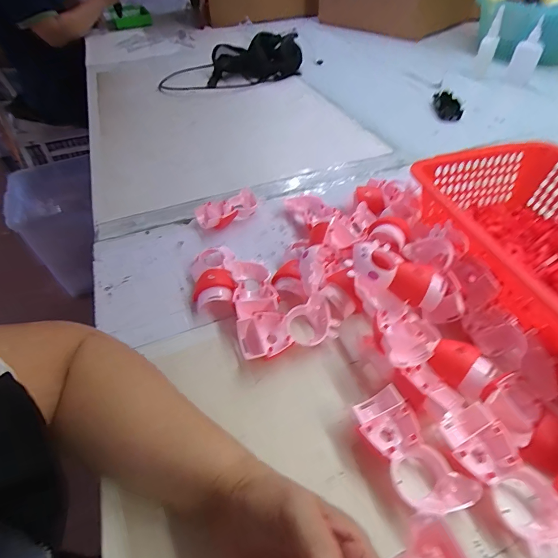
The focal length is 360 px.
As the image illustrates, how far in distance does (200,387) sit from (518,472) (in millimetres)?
281

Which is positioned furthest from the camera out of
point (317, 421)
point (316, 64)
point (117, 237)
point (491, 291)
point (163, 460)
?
point (316, 64)

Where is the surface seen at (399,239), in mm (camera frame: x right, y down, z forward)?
(147, -49, 433)

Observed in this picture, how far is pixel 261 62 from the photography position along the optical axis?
0.986m

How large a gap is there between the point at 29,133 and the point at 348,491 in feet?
6.341

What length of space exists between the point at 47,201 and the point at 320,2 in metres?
1.332

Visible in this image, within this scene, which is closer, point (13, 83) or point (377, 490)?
point (377, 490)

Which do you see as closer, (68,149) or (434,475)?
(434,475)

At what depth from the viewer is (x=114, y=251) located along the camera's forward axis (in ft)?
1.677

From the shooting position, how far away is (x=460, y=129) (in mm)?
726

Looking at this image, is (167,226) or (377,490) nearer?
(377,490)

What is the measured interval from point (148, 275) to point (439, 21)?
144.0 centimetres

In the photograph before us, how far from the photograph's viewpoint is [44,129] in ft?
5.020

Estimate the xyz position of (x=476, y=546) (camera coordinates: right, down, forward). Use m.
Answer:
(0.145, 0.196, 0.261)

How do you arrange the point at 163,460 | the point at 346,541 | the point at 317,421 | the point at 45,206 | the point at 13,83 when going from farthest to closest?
the point at 13,83, the point at 45,206, the point at 317,421, the point at 163,460, the point at 346,541

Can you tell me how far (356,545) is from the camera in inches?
8.28

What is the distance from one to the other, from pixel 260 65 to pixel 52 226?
82.1 centimetres

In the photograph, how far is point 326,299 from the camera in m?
0.397

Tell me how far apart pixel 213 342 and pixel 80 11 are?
167.0cm

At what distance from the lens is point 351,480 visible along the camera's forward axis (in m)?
0.293

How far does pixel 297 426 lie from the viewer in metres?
0.329

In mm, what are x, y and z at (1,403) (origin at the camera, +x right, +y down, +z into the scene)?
(-183, 82, 235)

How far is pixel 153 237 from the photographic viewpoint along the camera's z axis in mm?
528
